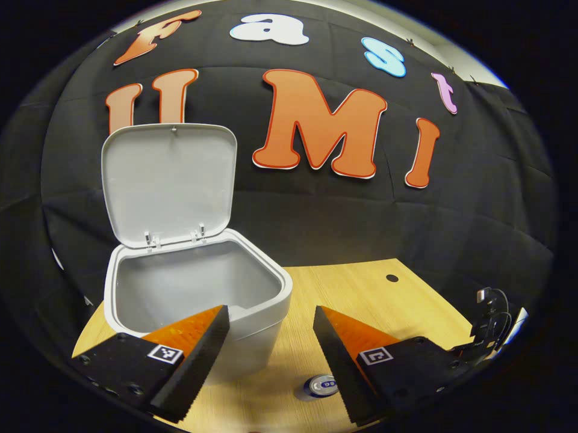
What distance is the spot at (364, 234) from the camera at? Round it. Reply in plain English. I'd say 69 cm.
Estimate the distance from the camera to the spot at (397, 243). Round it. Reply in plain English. The spot at (397, 243) sits about 75 cm away.
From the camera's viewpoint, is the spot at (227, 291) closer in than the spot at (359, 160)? yes
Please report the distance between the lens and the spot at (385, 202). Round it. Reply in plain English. The camera is 63 cm from the spot at (385, 202).
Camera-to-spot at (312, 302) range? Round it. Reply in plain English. Its depth is about 54 cm.
